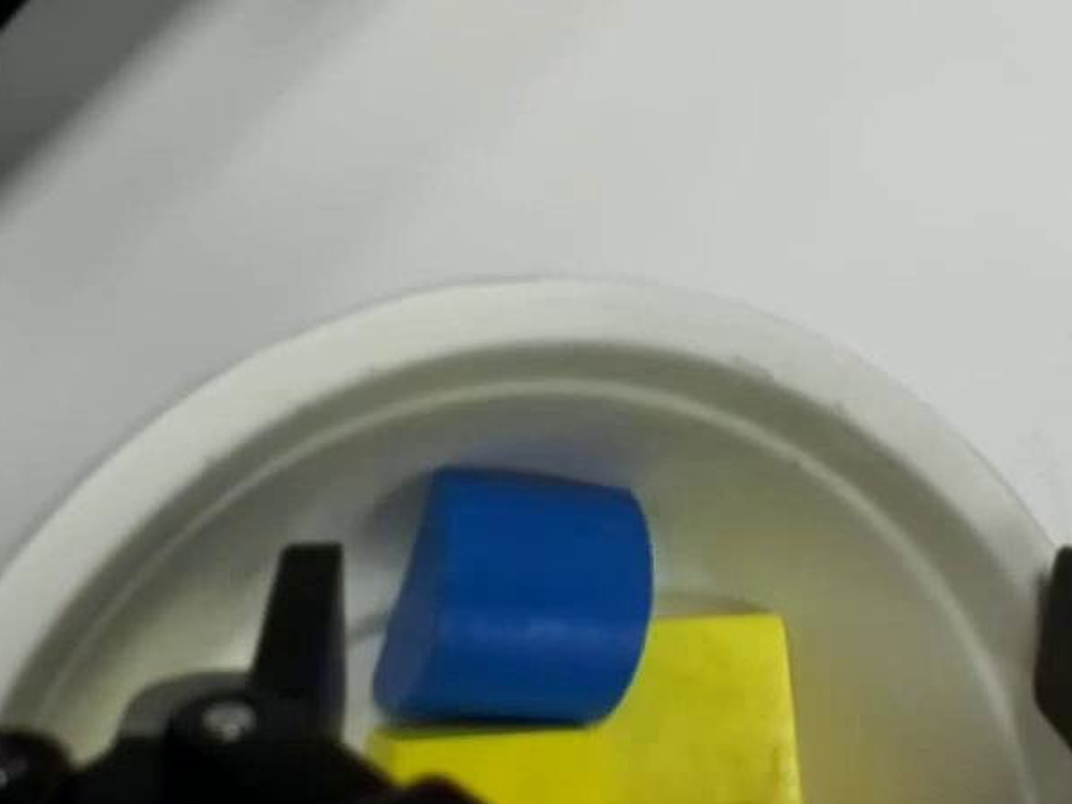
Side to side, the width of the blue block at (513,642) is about 3.4 cm.
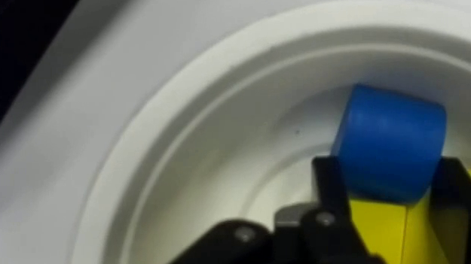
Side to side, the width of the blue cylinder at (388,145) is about 3.1 cm.
